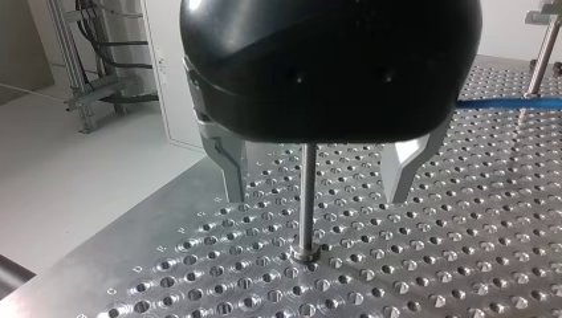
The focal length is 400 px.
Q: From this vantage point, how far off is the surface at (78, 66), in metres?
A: 1.797 m
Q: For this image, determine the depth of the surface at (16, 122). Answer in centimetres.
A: 201.2 cm
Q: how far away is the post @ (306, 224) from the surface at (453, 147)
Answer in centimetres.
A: 20.4 cm
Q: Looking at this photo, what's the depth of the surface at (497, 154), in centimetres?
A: 36.5 cm
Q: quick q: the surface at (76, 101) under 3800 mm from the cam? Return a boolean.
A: true
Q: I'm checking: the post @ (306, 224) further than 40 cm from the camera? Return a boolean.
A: false
